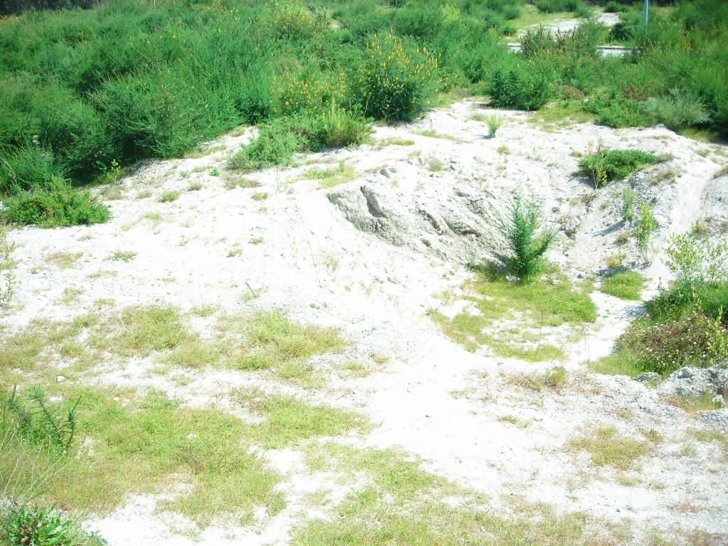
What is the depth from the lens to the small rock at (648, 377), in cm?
675.0
